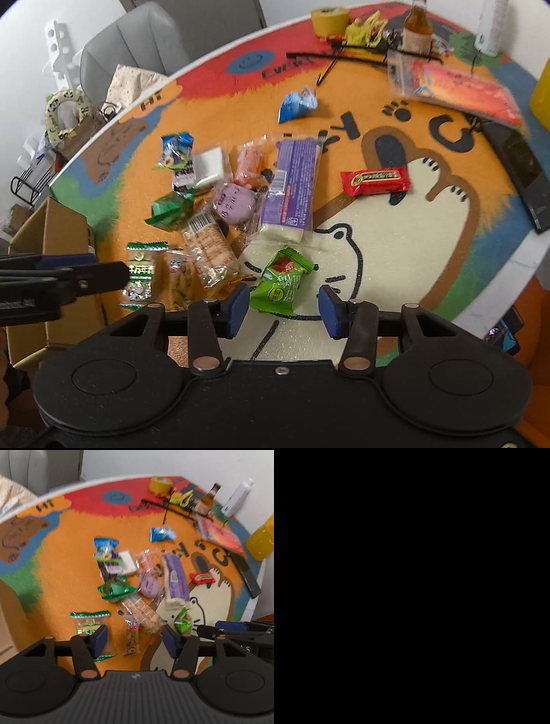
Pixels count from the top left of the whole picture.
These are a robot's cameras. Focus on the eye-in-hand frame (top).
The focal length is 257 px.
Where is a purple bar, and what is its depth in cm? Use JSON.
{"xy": [292, 186], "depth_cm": 24.1}
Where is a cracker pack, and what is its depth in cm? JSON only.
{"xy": [209, 251], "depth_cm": 24.0}
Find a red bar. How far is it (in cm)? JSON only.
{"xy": [375, 180], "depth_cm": 23.8}
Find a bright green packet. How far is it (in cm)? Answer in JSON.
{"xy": [282, 282], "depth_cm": 20.8}
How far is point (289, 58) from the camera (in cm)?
38.9
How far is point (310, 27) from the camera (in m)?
0.44
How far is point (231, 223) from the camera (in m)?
0.26
